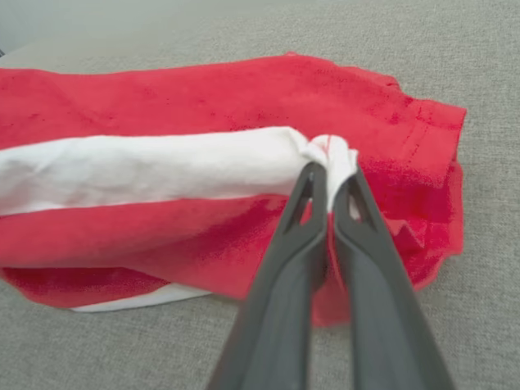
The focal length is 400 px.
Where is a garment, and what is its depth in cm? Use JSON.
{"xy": [95, 184], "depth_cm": 13.6}
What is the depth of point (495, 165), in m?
0.193
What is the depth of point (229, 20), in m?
0.397
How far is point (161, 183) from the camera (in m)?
0.130
